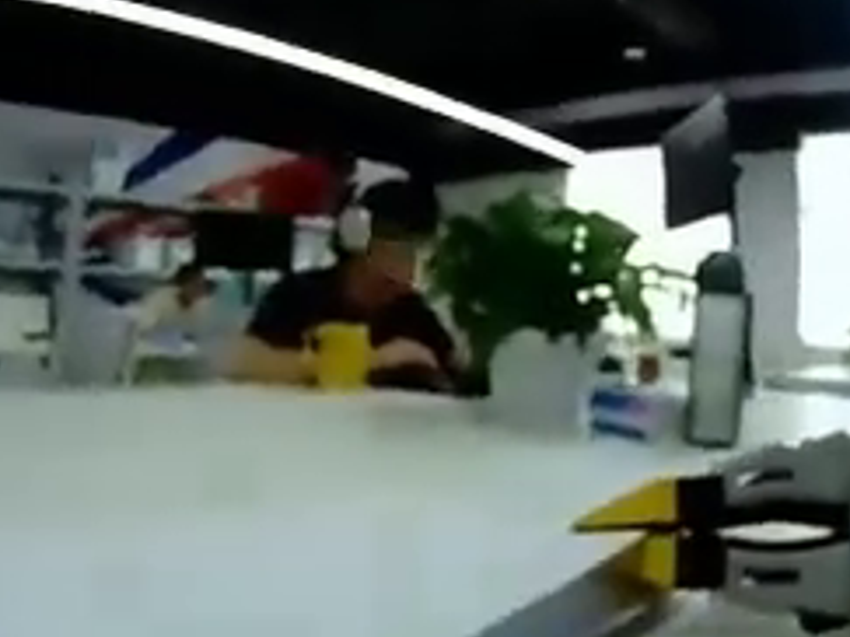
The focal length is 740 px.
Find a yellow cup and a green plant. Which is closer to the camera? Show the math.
Yellow cup: pixel (341, 344), depth ≈ 134.6 cm
Green plant: pixel (550, 271), depth ≈ 90.3 cm
Compare the depths: 90.3 < 134.6
Closer to the camera: green plant
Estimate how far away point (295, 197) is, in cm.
571.3
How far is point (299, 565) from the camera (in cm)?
32.8
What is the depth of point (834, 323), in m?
4.564
